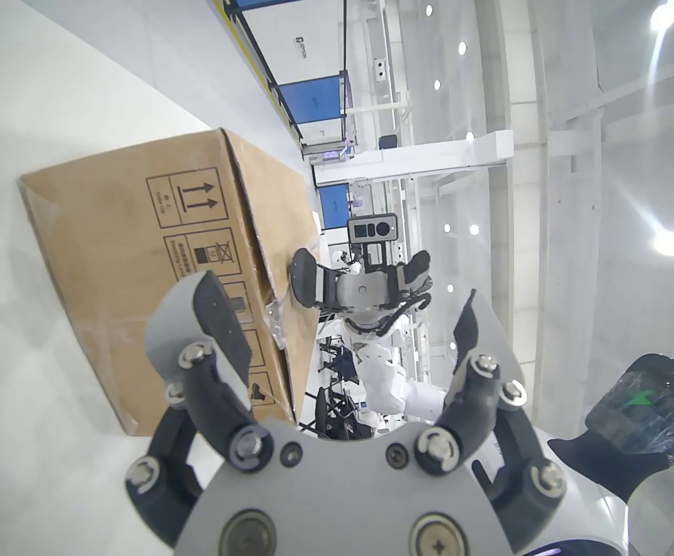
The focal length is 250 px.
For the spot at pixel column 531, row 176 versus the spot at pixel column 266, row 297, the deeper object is the spot at pixel column 531, row 176.
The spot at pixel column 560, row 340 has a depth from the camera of 14.1 feet.
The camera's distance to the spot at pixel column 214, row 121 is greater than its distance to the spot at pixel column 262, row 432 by 5.8 feet.
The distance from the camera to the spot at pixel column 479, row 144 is 15.2 feet.
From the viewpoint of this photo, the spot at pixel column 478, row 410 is 0.2 feet away.
